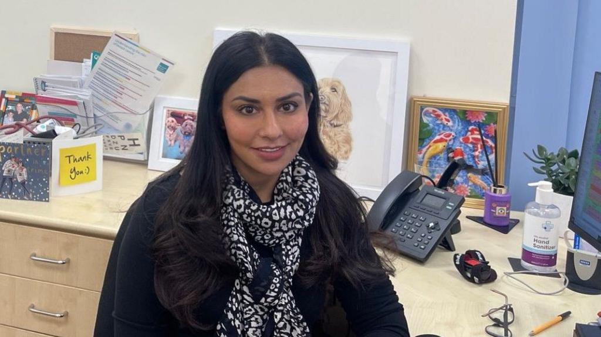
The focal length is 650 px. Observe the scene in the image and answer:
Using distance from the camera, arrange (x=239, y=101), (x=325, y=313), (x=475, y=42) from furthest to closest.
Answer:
(x=475, y=42), (x=325, y=313), (x=239, y=101)

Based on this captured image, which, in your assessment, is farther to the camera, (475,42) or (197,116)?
(475,42)

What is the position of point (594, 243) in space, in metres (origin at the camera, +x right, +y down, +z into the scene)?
(0.57, 0.15, 1.27)

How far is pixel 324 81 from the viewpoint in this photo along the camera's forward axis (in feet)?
6.56

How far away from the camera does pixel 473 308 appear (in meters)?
1.34

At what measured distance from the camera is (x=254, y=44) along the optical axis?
121cm

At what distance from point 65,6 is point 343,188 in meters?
1.38

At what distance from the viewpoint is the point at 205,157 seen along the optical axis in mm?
1249

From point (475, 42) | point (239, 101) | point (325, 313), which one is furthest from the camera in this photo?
point (475, 42)

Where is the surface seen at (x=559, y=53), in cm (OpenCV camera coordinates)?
(74, -33, 186)

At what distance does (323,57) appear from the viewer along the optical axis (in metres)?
2.00

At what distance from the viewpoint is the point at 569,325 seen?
50.2 inches

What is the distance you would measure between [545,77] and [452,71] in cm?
26

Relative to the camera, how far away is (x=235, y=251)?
1.22 metres

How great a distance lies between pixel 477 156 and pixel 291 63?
0.89m

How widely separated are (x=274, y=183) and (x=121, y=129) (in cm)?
103

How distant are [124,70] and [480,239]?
125 cm

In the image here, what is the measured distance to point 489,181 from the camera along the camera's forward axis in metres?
1.91

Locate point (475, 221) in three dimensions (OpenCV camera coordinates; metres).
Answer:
(0.49, 0.15, 1.83)

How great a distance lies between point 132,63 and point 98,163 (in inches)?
15.3

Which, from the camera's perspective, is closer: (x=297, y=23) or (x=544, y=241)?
(x=544, y=241)

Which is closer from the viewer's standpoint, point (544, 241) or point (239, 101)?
point (239, 101)

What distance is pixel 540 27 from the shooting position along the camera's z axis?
185cm
